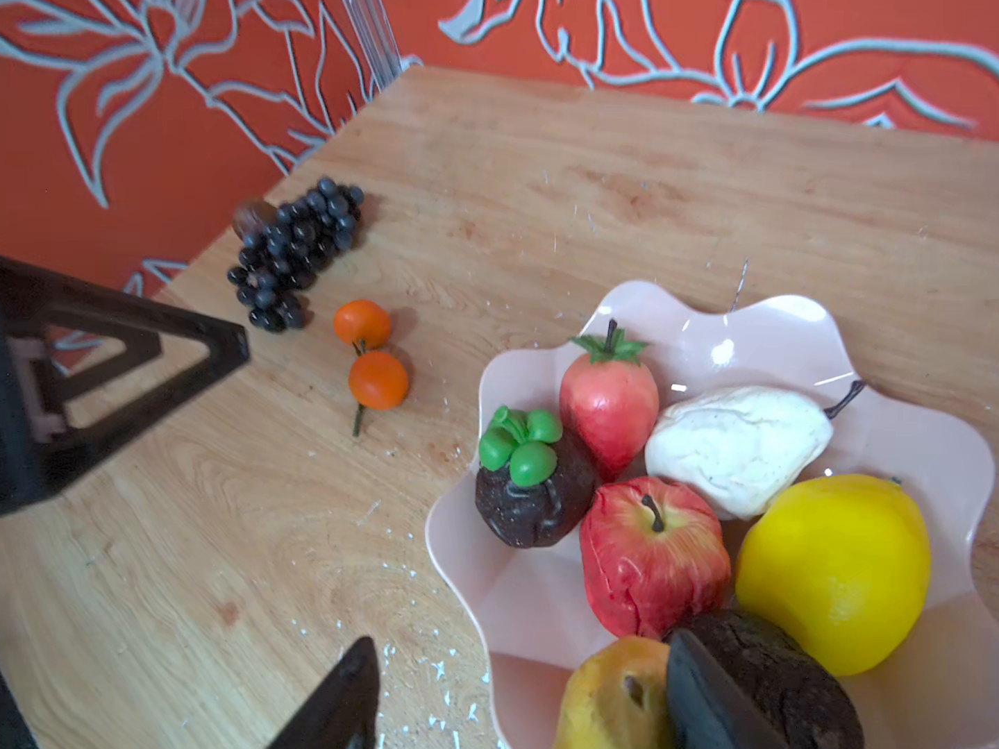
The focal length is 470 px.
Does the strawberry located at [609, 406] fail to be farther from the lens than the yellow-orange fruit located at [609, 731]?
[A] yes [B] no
[B]
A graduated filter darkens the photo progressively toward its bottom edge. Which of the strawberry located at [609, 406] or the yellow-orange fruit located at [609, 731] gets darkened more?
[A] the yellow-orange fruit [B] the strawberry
[A]
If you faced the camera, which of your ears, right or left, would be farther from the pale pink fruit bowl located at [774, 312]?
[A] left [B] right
[B]
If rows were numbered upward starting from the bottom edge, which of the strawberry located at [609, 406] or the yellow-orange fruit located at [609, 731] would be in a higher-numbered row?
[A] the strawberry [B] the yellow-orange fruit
[A]
